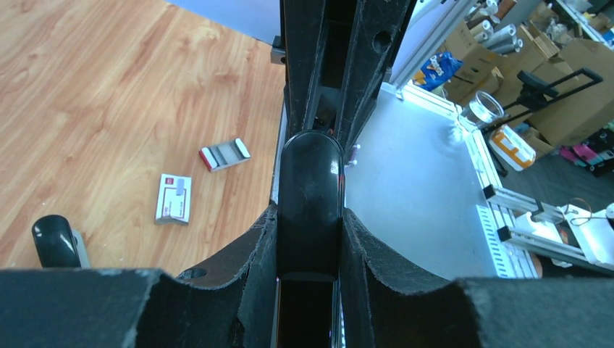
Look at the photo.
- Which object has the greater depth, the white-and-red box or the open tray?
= open tray
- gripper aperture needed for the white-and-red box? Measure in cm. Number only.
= 3.9
